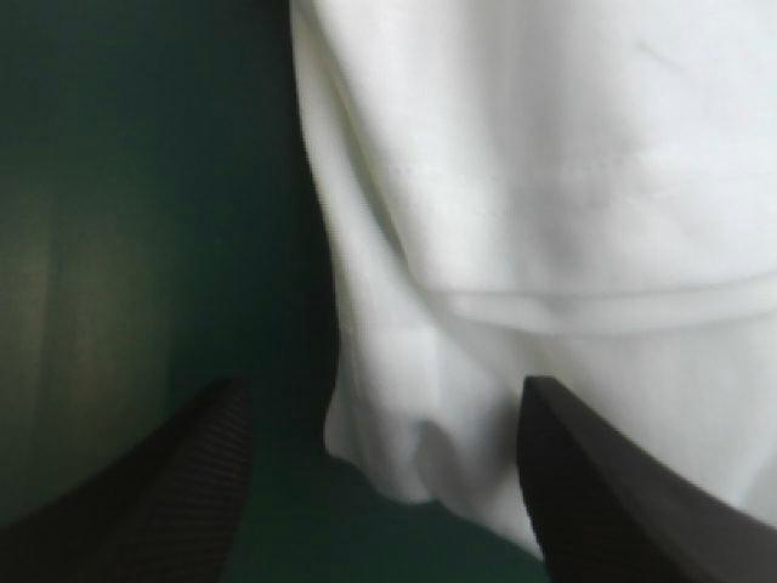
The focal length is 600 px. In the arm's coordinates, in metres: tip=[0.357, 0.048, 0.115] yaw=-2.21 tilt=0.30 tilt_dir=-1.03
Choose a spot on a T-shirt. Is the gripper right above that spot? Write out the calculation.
T-shirt: at (546, 173)
Spot straight below the gripper: (389, 414)
Offset right in the picture ≈ 0.026 m
Offset up in the picture ≈ 0.047 m
Picture right, in the arm's axes = (cos(yaw), sin(yaw)) = (cos(-2.21), sin(-2.21)) = (-0.597, -0.803)
Picture up, in the arm's axes = (-sin(yaw), cos(yaw)) = (0.803, -0.597)
Move = offset right × picture right + offset up × picture up = 0.026 × (-0.597, -0.803) + 0.047 × (0.803, -0.597) = (0.022, -0.049) m
Goal = tip + move = (0.357, 0.048) + (0.022, -0.049) = (0.379, -0.001) m
Length of the move = √(0.022² + (-0.049)²) = 0.054 m
Lined up (within 0.02 m)? 0.054 ≥ 0.02, so no
